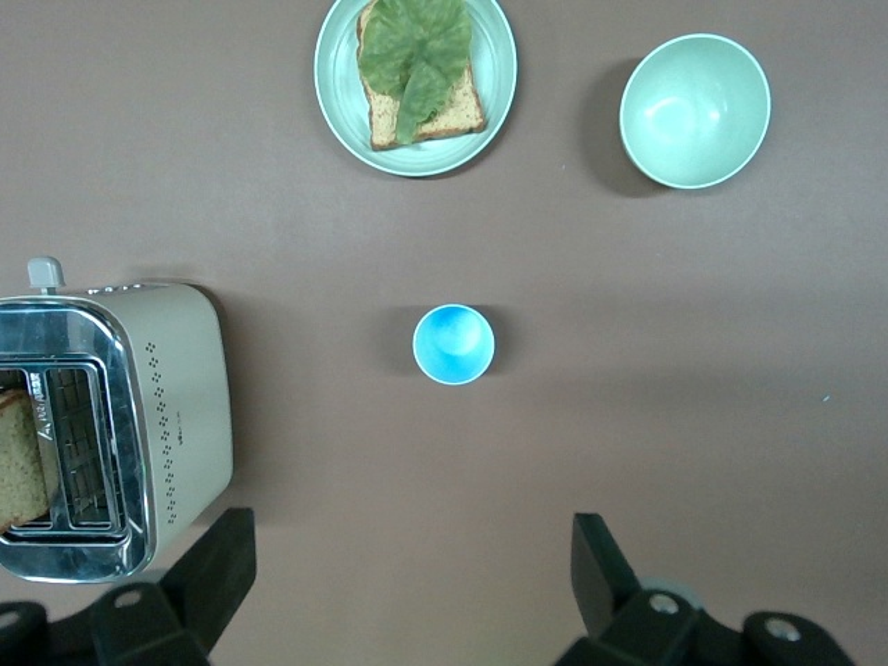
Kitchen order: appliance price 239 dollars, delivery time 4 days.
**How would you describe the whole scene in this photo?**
A toaster holding a slice of bread sits on a grey-brown surface, with black gripper fingers at the bottom edge. A mint green plate at the top holds bread topped with a green leaf. A mint green bowl and a small blue cup are also on the surface.

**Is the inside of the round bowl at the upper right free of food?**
Yes, it's empty.

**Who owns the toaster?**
The photo can't tell us that.

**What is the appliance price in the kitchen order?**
239 dollars

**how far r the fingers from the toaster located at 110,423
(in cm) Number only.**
38.3

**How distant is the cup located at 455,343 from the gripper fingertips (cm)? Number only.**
42.4

